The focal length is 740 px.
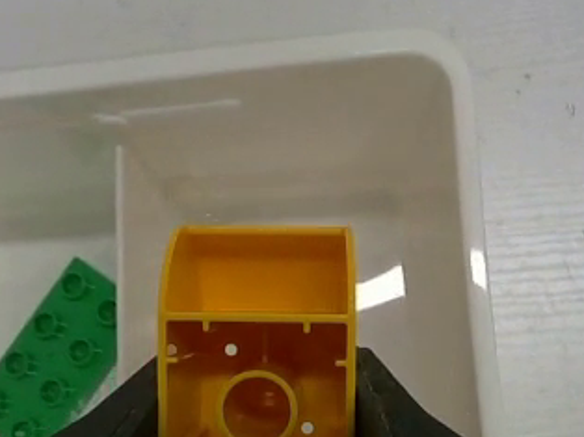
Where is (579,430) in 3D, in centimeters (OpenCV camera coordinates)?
(9.2, 6.8, 23.0)

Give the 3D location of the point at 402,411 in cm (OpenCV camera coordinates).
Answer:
(1.6, 2.8, 10.4)

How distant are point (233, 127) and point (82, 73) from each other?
3.9 centimetres

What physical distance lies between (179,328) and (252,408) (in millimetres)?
18

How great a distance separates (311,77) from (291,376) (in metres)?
0.080

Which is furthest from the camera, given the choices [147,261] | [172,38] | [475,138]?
[172,38]

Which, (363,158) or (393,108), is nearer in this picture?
(393,108)

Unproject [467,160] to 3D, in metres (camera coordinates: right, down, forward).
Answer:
(0.038, -0.012, 0.160)

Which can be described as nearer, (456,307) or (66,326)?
(456,307)

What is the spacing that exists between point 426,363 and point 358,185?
61 mm

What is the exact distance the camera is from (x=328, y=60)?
0.169m

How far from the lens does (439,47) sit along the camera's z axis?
16.8cm

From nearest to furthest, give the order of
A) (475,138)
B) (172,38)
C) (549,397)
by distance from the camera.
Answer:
1. (475,138)
2. (549,397)
3. (172,38)

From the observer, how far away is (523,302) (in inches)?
9.53

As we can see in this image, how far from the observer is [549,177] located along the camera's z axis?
25.1cm

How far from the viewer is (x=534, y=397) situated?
234 millimetres

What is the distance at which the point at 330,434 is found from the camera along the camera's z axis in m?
0.116

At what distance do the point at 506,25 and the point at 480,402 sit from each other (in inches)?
6.42

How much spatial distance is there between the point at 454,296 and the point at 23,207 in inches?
5.72

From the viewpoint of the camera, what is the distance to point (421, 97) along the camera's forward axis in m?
0.179

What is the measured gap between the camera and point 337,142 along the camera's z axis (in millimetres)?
203

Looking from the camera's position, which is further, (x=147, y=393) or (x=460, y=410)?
(x=460, y=410)

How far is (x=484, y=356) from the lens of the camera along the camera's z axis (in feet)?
0.493
